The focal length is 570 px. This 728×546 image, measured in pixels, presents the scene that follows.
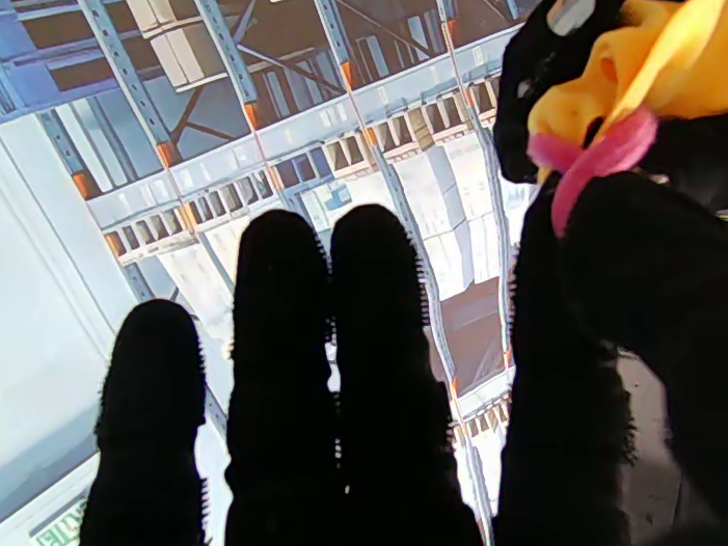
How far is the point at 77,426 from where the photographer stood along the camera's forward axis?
0.43 metres

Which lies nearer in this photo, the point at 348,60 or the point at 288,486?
the point at 288,486

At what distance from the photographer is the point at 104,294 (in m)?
0.44

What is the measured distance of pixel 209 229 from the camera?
1.660 feet

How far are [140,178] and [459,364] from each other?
510 mm

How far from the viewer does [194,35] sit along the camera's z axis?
19.54 inches

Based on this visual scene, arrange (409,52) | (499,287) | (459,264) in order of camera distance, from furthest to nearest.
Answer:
1. (499,287)
2. (459,264)
3. (409,52)

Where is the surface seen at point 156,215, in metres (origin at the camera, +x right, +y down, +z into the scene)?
(-0.167, -0.047, 0.471)

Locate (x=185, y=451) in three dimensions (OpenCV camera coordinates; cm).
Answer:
(-3.5, 3.5, 11.4)

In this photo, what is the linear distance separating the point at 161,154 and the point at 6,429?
0.763ft

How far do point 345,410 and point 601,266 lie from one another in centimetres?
5.9

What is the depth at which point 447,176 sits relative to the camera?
2.511ft

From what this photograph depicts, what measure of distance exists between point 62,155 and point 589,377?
0.42 metres

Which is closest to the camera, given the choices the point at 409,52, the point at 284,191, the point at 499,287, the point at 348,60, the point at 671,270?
the point at 671,270

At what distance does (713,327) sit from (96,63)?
1.557 ft

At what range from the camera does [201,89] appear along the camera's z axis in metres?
0.50

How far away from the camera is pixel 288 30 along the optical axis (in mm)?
569

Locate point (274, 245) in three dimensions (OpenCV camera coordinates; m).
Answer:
(-0.018, -0.006, 0.120)

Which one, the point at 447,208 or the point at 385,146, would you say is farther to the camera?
the point at 447,208

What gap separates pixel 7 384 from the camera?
0.40m

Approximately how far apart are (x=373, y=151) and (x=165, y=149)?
0.26 m

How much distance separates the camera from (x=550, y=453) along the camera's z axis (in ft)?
0.34

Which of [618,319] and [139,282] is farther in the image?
[139,282]
